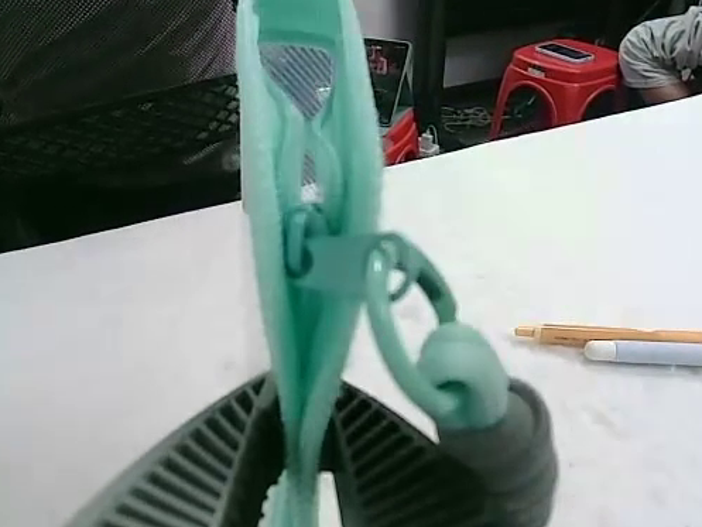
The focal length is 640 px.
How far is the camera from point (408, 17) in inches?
103.91

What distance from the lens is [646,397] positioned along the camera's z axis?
333 mm

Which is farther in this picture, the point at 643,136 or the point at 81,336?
the point at 643,136

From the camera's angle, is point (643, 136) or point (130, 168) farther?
point (130, 168)

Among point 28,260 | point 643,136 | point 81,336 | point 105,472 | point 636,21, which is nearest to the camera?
point 105,472

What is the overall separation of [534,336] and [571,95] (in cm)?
239.2

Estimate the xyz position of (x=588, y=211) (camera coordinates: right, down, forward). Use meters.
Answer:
(0.179, -0.039, 0.489)

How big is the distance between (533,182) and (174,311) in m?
0.305

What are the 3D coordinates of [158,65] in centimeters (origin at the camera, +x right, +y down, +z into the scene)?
(-26.7, -27.5, 87.8)

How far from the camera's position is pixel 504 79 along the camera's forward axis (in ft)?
8.945

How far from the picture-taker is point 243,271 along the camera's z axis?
43.1 centimetres

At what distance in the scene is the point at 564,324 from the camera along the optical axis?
1.252 feet

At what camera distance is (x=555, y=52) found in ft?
8.793

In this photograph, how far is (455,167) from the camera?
0.552 meters

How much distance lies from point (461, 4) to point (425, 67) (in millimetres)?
301

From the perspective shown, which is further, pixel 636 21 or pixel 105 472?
pixel 636 21

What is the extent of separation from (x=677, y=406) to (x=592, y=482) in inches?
2.80

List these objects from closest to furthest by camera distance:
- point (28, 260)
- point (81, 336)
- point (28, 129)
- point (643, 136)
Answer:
point (81, 336), point (28, 260), point (643, 136), point (28, 129)

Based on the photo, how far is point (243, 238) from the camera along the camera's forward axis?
1.526 ft

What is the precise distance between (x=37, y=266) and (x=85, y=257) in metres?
0.032

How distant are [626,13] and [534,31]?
0.477 m

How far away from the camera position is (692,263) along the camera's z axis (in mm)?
430

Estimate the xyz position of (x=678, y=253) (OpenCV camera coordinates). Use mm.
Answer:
(221, -7, 441)
